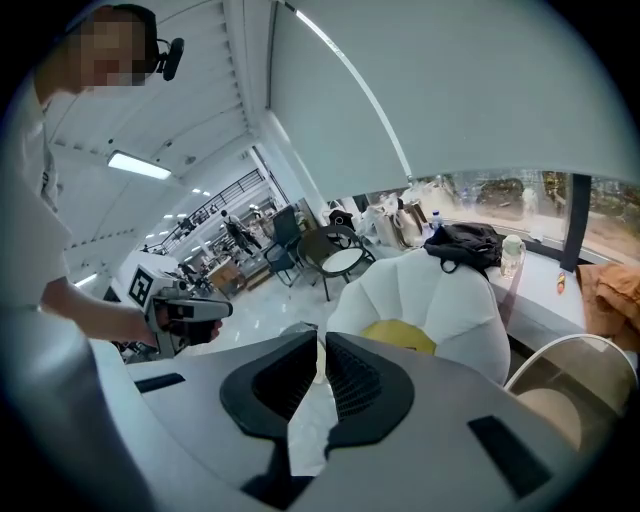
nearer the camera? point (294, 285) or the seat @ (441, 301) seat @ (441, 301)
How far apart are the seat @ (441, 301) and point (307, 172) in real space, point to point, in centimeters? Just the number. 233.9
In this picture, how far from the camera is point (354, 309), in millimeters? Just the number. 841
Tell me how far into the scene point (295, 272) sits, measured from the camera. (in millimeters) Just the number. 2473
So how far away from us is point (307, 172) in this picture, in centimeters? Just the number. 215.5
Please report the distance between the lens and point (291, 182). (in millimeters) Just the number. 2485
